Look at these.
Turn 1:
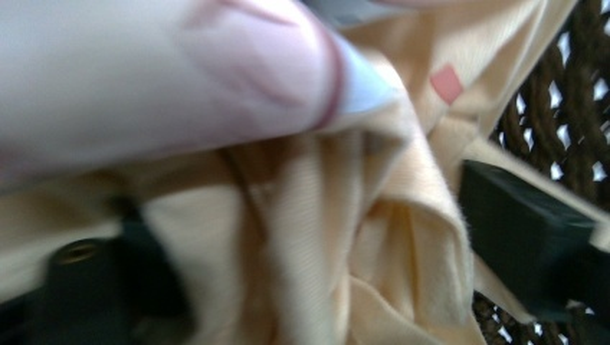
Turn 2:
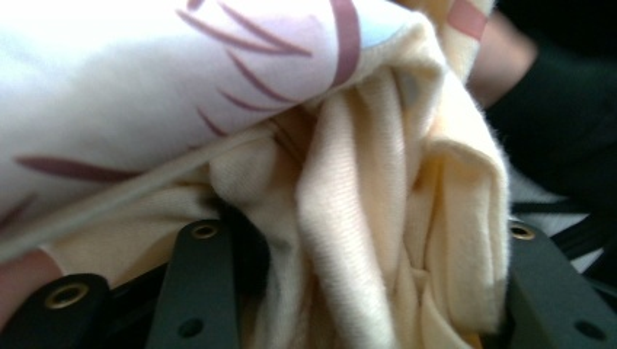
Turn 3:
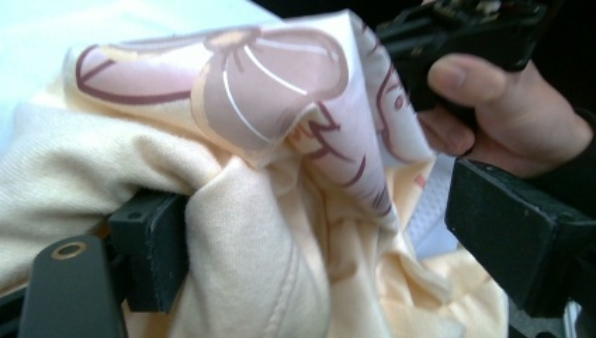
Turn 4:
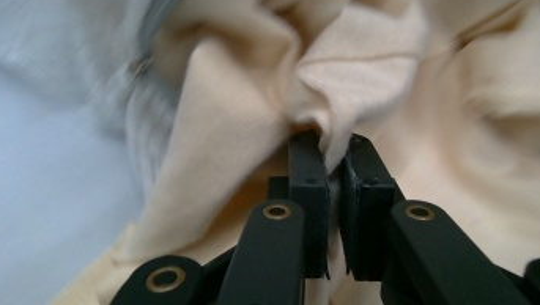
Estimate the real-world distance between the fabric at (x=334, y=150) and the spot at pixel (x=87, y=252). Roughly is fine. 79 mm.
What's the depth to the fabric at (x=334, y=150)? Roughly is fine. 91 mm.
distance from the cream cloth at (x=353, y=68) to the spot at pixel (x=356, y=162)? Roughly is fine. 28 mm.
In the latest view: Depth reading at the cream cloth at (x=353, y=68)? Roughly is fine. 95 mm.
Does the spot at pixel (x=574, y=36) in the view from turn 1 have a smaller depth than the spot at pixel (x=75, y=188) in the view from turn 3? No.
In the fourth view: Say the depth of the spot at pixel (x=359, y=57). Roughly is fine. 97 mm.
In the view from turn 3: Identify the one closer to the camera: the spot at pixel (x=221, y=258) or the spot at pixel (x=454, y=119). The spot at pixel (x=221, y=258).
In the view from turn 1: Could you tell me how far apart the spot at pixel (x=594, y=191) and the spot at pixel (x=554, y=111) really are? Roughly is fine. 49 mm.
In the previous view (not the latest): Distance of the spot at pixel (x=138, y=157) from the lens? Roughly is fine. 76 mm.
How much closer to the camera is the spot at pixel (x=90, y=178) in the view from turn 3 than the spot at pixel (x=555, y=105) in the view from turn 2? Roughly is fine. 136 mm.
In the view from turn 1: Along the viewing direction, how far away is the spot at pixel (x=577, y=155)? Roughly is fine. 164 mm.
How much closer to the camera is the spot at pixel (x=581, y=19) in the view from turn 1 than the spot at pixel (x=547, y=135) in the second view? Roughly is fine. 61 mm.
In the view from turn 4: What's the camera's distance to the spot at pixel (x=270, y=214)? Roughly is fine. 75 mm.
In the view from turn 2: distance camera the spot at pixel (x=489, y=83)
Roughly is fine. 212 mm.
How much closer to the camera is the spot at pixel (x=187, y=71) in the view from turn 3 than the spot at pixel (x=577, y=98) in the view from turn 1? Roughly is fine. 92 mm.
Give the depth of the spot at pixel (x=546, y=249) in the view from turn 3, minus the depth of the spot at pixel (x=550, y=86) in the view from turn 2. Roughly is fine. -145 mm.
